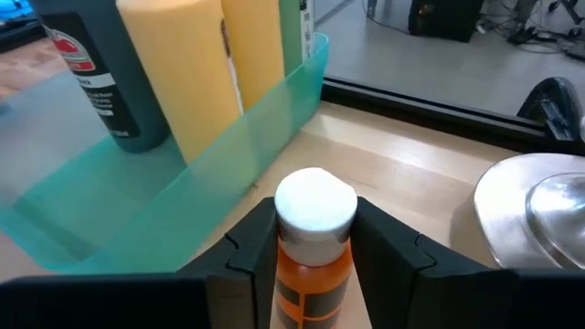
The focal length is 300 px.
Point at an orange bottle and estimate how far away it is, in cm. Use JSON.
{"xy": [315, 199], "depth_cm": 9.8}
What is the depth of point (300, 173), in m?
0.107
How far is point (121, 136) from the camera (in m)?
0.255
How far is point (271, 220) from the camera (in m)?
0.084
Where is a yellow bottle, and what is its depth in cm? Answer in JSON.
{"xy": [175, 27], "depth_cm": 13.9}
